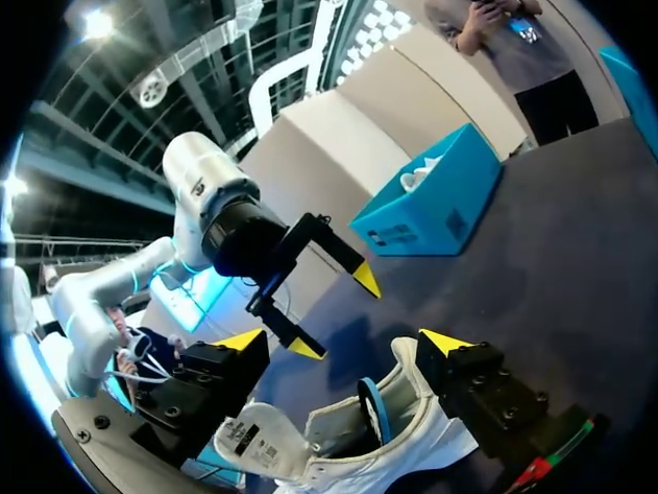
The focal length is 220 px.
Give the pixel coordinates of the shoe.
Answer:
(339, 440)

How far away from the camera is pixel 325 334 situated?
1.858 ft

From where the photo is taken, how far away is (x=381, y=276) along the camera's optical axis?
1.841 feet

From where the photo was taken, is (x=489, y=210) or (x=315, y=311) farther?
(x=315, y=311)

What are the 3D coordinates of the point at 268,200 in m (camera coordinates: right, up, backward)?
(-0.539, 0.416, -1.870)

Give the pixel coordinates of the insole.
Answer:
(372, 409)

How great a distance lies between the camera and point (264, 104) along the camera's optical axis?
13.774ft

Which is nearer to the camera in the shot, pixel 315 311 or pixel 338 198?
pixel 315 311

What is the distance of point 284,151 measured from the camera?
1.667 meters

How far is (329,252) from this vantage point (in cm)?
22.2

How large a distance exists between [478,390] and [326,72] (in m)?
6.060

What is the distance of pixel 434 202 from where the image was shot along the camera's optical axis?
1.096ft

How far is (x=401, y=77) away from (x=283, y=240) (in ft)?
7.373

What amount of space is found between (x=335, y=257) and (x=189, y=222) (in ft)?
0.769

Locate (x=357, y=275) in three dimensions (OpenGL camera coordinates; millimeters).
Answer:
(27, -27, -206)

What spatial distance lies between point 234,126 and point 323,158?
16.193 feet

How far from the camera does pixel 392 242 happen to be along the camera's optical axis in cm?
52.3

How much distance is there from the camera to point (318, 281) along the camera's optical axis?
2.014 meters

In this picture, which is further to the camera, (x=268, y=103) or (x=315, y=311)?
(x=268, y=103)
